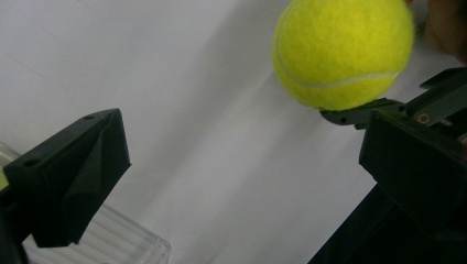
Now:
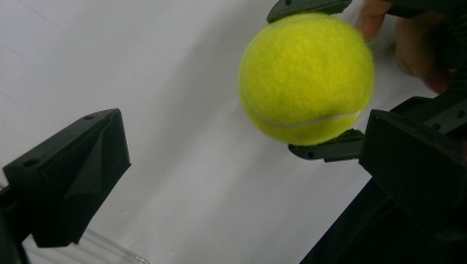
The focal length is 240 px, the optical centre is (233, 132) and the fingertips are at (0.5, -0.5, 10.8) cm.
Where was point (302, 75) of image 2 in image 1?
[343, 30]
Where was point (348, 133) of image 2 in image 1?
[381, 100]
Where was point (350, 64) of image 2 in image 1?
[392, 20]
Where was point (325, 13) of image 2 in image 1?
out of view
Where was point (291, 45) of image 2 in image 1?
[332, 2]
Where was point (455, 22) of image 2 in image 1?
out of view
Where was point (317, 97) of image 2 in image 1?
[358, 53]
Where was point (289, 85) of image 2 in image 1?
[329, 41]
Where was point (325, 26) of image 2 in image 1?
out of view
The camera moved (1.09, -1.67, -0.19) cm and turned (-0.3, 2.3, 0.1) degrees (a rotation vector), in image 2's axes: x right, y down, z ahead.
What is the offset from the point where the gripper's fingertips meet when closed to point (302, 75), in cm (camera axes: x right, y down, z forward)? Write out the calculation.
Same point in image 1: (343, 30)
Lens distortion: small
With the camera's turn undone = (343, 30) rotated by (0.3, -2.3, -0.1) degrees = (332, 30)
Parallax in y = 30 − 75 = -45 px
Pixels from centre = 30 − 132 = -102 px
Depth = (focal length × move down − pixels from centre × move ahead) ÷ parallax = (240 × (-1.67) − (-102) × (-0.19)) ÷ (-45) = (-400.8 − 19.38) ÷ (-45) = -420.18 ÷ (-45) = 9.3 cm
Right of the camera = (x − centre x) × depth ÷ focal length = (302 − 233) × 9.3 ÷ 240 = 2.7 cm
Down from the camera = (y − centre y) × depth ÷ focal length = (75 − 132) × 9.3 ÷ 240 = -2.2 cm
From the fingertips = (right, down, depth) − fingertips = (2.7, -2.2, 9.3) − (0.5, -0.5, 10.8) = (2.2, -1.7, -1.5) cm
Is that point where the fingertips would close? no
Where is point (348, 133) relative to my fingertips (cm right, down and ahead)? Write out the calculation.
Same point in image 1: (381, 100)
Lens distortion: small
With the camera's turn undone = (381, 100) rotated by (0.3, -2.3, -0.1) degrees = (368, 99)
Parallax in y = 99 − 133 = -34 px
Pixels from centre = 99 − 132 = -33 px
Depth = (focal length × move down − pixels from centre × move ahead) ÷ parallax = (240 × (-1.67) − (-33) × (-0.19)) ÷ (-34) = (-400.8 − 6.27) ÷ (-34) = -407.07 ÷ (-34) = 12.0 cm
Right of the camera = (x − centre x) × depth ÷ focal length = (348 − 233) × 12.0 ÷ 240 = 5.8 cm
Down from the camera = (y − centre y) × depth ÷ focal length = (133 − 132) × 12.0 ÷ 240 = 0.1 cm
From the fingertips = (right, down, depth) − fingertips = (5.8, 0.1, 12.0) − (0.5, -0.5, 10.8) = (5.3, 0.6, 1.2) cm
Is that point where the fingertips would close? no
